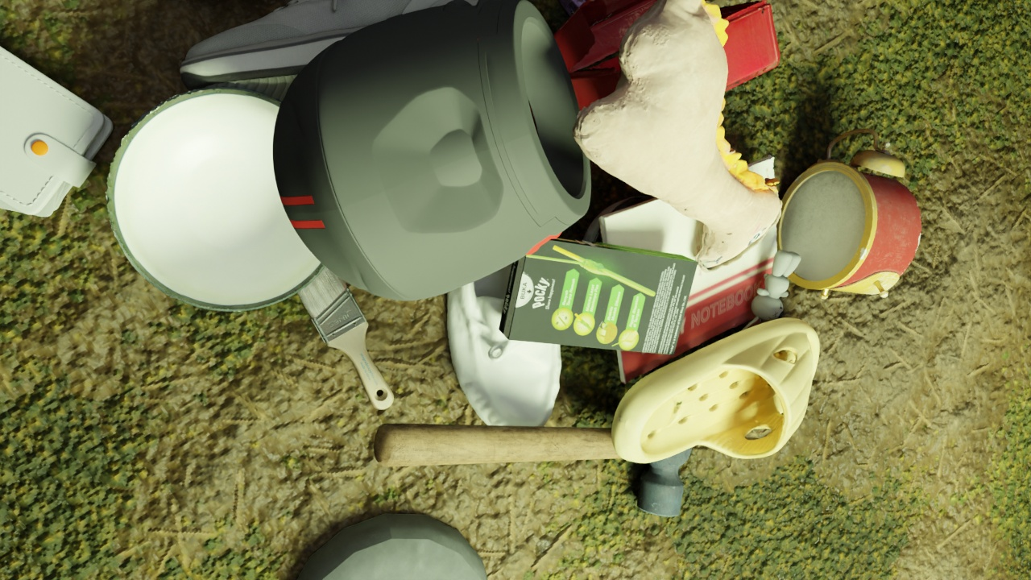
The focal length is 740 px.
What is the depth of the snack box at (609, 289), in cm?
58.6
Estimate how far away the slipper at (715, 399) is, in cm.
64.2
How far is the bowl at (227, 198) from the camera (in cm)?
53.6
